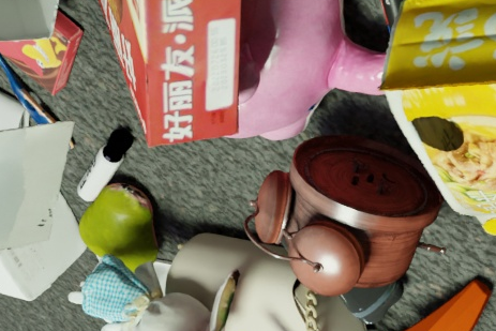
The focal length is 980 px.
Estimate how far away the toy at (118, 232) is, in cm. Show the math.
Endpoints: (131, 183), (131, 270)
Physical size ≈ 9.1 cm
Size in the image = 270 - 183 = 87 px
Depth = focal length · physical size / size in the image = 980 · 9.1 / 87 = 102.5 cm
